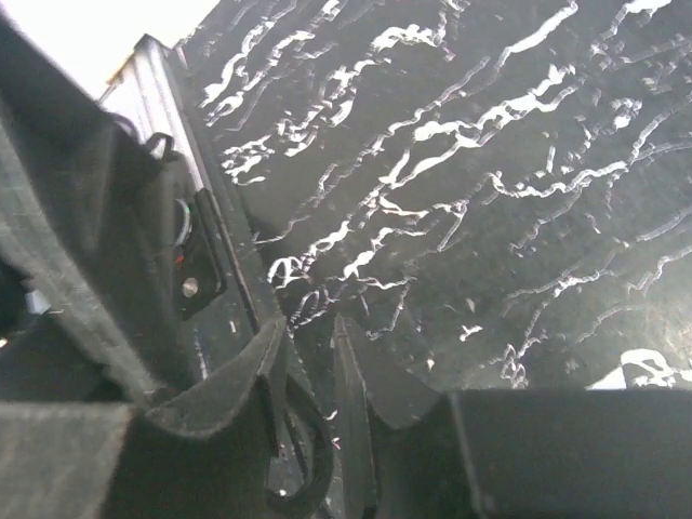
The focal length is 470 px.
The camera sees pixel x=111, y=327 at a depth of 8.5 cm.
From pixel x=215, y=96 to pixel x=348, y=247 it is 27.2 cm.
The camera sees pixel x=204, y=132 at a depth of 52.2 cm.
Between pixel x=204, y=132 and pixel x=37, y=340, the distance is 48.4 cm.
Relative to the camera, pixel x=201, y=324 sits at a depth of 45.4 cm.
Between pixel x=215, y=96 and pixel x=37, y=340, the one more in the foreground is pixel x=37, y=340.
